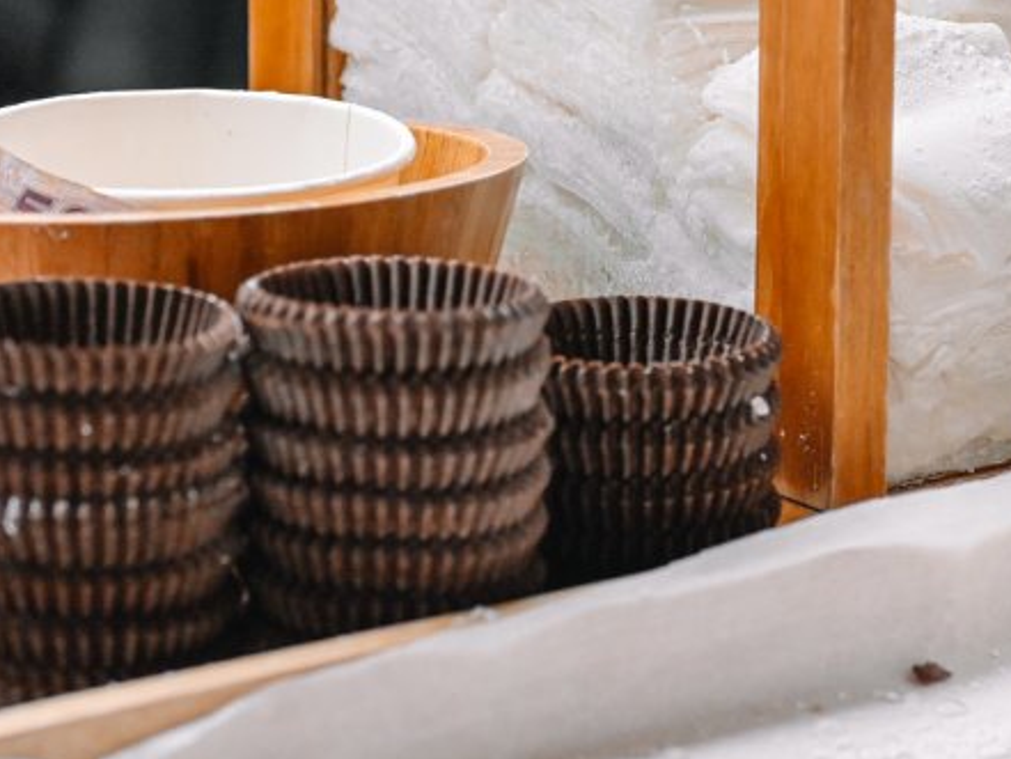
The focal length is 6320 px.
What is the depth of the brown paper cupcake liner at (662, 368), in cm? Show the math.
Edge pixels: (551, 359), (779, 359)
Physical size ≈ 5.1 cm
Size in pixels = 779 - 551 = 228 px
Distance from the camera = focal length · physical size / size in pixels = 6320 · 5.1 / 228 = 141.4 cm
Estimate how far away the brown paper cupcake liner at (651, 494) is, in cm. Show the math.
Edge pixels: (549, 505), (777, 492)
Physical size ≈ 5.1 cm
Size in pixels = √((777 - 549)² + (505 - 492)²) = 228 px
Distance from the camera = focal length · physical size / size in pixels = 6320 · 5.1 / 228 = 141.4 cm
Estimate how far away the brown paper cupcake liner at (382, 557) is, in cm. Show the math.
Edge pixels: (263, 561), (539, 553)
Physical size ≈ 6.0 cm
Size in pixels = √((539 - 263)² + (561 - 553)²) = 276 px
Distance from the camera = focal length · physical size / size in pixels = 6320 · 6.0 / 276 = 137.4 cm
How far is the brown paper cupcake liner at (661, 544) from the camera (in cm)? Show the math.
Edge pixels: (546, 550), (771, 526)
Physical size ≈ 5.0 cm
Size in pixels = √((771 - 546)² + (550 - 526)²) = 226 px
Distance from the camera = focal length · physical size / size in pixels = 6320 · 5.0 / 226 = 139.8 cm
